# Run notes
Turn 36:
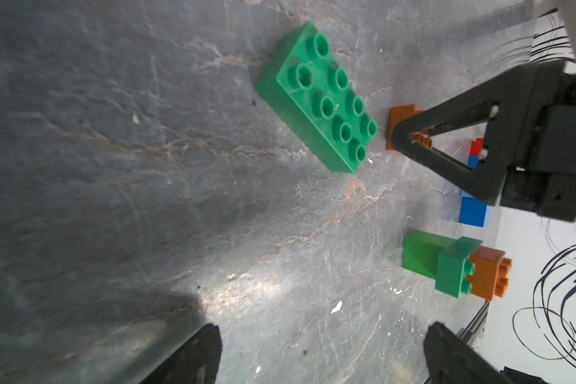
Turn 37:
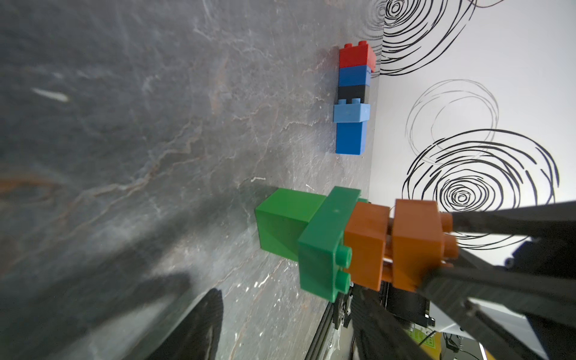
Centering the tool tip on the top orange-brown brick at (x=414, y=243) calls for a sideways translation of 55 mm right.
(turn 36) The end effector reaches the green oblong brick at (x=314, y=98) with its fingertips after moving 3 mm left, 82 mm up and 47 mm forward.
